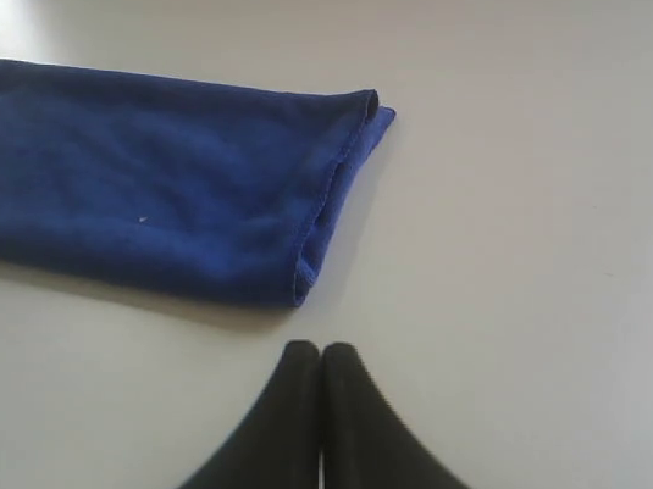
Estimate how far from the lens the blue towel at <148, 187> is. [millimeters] 355 millimeters
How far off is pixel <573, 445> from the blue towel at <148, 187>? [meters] 0.259 meters
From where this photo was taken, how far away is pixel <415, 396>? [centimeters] 27.1 centimeters
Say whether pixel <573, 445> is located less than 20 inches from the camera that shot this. Yes
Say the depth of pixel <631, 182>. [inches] 13.9 inches
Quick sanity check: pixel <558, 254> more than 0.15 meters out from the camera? Yes
